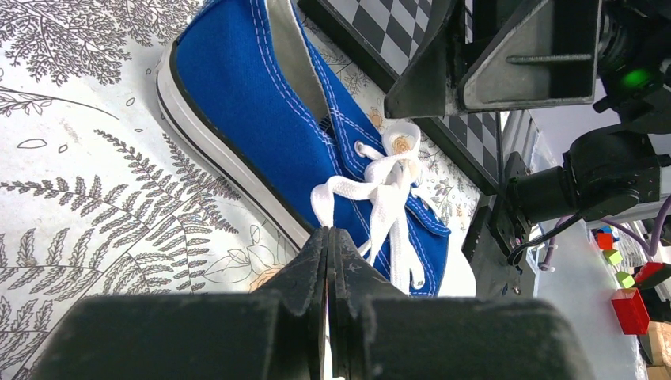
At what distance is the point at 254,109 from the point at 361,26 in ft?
0.601

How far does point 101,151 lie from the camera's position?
0.483 feet

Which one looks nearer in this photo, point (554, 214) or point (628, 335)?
point (554, 214)

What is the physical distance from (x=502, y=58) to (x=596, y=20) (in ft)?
0.179

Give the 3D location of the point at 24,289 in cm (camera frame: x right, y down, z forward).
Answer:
(-11.0, 3.4, 11.8)

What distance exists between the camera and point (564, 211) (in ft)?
1.323

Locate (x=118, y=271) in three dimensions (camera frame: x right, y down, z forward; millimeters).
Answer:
(-90, 32, 138)

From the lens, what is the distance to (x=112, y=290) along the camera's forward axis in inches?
5.31

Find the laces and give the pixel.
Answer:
(388, 182)

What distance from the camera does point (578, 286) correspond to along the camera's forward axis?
0.540m

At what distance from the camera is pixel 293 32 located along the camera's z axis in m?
0.159

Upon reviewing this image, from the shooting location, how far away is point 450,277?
0.775ft

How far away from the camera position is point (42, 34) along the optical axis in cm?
14.6

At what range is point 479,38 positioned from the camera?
0.229 meters

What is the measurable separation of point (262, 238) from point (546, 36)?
0.600ft

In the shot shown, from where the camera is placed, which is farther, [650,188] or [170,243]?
[650,188]

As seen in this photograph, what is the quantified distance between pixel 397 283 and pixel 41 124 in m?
0.178
